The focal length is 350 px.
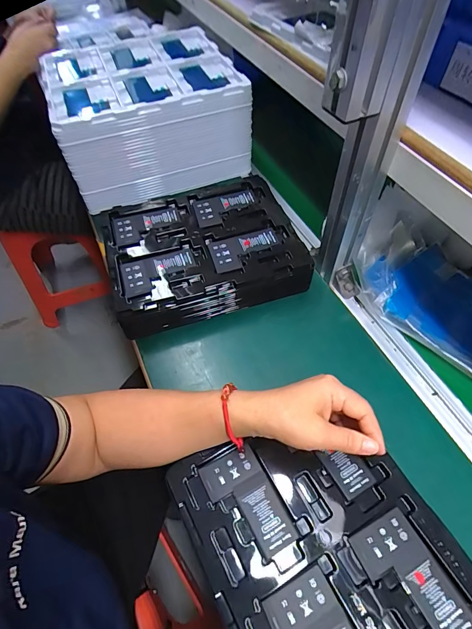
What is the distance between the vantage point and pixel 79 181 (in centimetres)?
58.6

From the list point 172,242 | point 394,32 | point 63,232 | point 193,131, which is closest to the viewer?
point 394,32

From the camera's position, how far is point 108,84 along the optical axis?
0.593 metres

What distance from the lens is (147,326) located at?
0.474 m

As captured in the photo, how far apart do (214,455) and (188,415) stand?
6.5 centimetres

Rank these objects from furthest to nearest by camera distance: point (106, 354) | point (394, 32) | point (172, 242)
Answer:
point (106, 354) > point (172, 242) > point (394, 32)

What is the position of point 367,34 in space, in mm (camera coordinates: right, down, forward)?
(102, -217, 269)

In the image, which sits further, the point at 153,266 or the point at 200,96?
the point at 200,96

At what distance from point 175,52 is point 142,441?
73.2cm

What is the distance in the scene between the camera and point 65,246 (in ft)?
5.065

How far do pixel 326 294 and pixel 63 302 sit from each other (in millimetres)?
1082

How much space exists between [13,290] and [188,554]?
53.27 inches

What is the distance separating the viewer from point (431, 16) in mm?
281

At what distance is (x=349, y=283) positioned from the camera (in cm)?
52.6

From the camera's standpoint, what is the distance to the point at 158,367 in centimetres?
46.6

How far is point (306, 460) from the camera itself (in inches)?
14.74

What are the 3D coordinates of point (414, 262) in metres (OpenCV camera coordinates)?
(0.263, -0.077, 0.510)

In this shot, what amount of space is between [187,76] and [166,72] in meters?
0.040

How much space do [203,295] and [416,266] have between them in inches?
12.44

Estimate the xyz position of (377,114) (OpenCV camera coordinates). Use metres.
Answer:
(0.135, -0.191, 0.330)

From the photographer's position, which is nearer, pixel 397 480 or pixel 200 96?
pixel 397 480

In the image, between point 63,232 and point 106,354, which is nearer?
point 63,232

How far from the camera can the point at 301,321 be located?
0.496m
